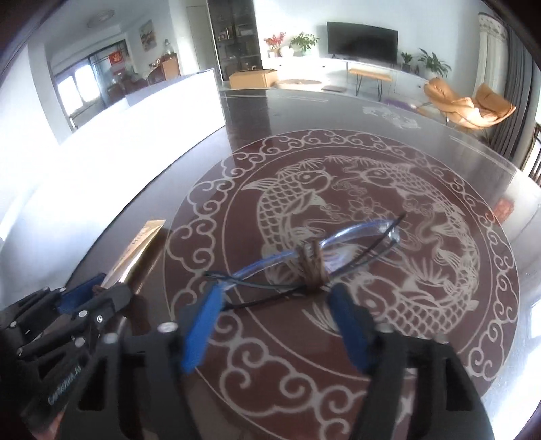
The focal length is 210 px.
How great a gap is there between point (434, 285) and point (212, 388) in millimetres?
156

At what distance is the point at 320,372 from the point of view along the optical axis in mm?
93

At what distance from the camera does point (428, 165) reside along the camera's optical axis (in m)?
0.193

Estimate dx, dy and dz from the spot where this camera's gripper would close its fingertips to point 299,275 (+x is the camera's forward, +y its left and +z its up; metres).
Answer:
(0.001, -0.015, 0.010)

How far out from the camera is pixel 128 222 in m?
0.179

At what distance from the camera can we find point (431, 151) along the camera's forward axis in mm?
212

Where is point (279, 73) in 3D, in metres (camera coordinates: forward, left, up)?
(2.191, -0.068, 2.129)

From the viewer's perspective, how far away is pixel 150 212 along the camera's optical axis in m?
0.185

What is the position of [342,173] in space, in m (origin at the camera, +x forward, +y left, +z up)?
(0.189, -0.065, 0.058)

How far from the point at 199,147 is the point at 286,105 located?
0.184 meters

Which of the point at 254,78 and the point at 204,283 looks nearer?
the point at 204,283

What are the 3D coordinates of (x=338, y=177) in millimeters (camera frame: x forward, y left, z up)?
(185, -60, 53)

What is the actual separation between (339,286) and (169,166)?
0.245 metres

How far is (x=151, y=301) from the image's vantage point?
0.126 m

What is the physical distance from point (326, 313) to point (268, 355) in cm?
4.1

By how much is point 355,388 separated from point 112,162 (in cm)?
29.4

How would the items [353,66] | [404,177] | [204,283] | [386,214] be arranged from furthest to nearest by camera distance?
[353,66] > [404,177] > [386,214] > [204,283]

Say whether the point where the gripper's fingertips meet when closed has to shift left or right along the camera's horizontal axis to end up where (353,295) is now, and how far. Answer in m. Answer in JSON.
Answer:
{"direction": "right", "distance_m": 0.048}

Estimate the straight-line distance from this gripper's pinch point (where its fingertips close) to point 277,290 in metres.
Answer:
0.004

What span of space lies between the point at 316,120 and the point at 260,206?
0.191m

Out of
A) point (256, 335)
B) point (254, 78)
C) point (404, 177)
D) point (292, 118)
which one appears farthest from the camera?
point (254, 78)

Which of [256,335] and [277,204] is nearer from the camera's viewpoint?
[256,335]

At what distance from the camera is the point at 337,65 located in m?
1.788

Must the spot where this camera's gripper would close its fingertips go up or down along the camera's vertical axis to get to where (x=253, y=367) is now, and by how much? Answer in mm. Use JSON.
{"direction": "down", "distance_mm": 37}

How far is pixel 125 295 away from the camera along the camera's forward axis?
0.119 metres

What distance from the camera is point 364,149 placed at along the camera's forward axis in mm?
214

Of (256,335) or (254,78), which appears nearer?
(256,335)
